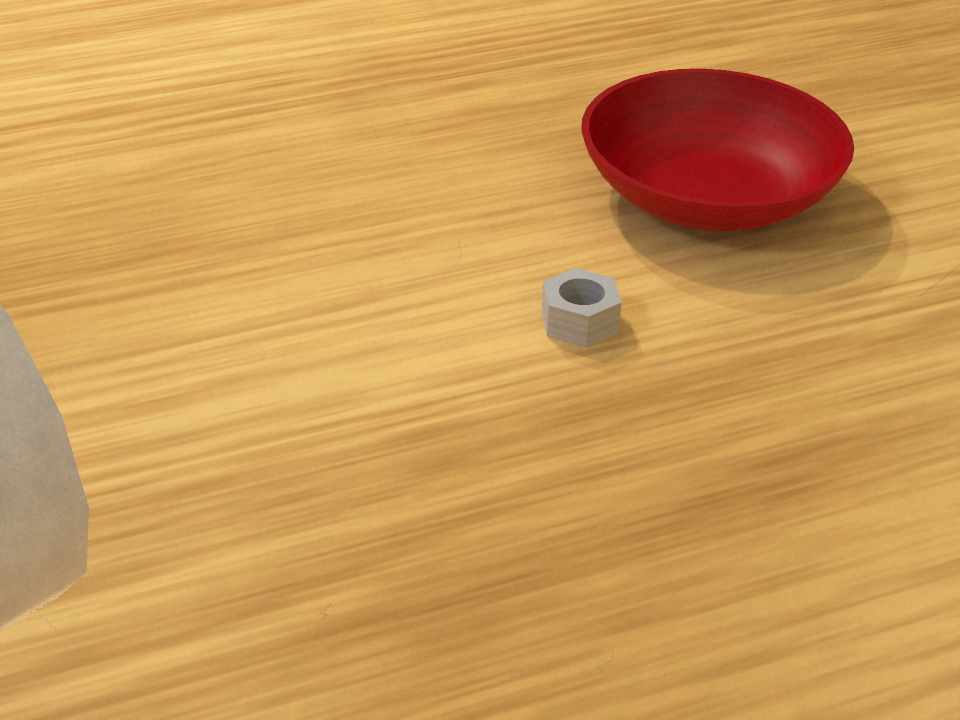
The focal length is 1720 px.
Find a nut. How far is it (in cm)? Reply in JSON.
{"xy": [580, 307], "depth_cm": 59.9}
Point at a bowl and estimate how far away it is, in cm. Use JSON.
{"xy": [716, 147], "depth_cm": 70.6}
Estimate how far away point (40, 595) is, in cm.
31.6
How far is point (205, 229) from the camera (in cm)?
65.5
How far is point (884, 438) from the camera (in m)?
0.569
